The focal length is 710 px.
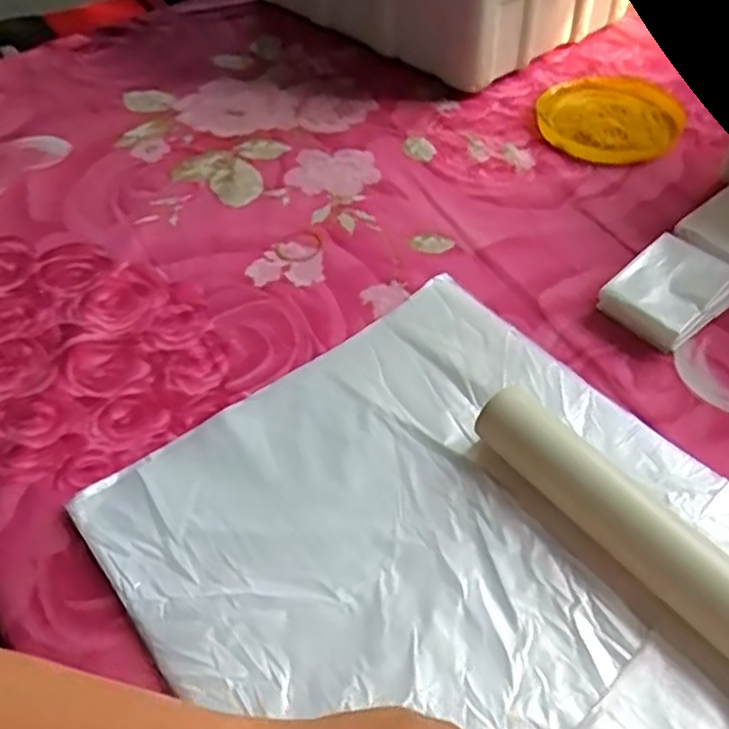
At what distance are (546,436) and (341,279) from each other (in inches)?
8.54

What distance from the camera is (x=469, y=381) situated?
0.48 meters

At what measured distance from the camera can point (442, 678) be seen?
354 mm

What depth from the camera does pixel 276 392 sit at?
483 mm

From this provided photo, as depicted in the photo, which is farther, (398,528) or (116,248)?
(116,248)

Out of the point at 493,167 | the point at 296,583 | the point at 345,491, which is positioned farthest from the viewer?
the point at 493,167

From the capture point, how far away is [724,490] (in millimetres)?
408

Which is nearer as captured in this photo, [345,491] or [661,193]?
[345,491]

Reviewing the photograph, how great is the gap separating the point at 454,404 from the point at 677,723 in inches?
8.37

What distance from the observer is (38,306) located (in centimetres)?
54.5

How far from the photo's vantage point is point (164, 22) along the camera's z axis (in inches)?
32.26

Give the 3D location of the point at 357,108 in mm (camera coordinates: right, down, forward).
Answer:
(-7, -258, 715)

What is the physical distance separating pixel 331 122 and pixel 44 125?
29.1 cm

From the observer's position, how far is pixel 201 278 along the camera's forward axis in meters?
0.56

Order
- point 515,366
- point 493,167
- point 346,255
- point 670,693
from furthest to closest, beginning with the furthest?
1. point 493,167
2. point 346,255
3. point 515,366
4. point 670,693

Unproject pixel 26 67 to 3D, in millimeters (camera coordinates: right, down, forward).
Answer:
(-384, -338, 807)

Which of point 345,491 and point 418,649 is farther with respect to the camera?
point 345,491

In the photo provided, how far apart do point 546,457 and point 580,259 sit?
0.21 meters

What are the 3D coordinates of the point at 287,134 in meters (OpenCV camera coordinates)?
(-0.074, -0.222, 0.686)

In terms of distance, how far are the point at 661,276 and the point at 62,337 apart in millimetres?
437

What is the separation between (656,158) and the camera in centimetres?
63.5

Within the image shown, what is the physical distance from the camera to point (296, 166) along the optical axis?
2.143 ft

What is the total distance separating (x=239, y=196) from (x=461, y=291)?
226 millimetres
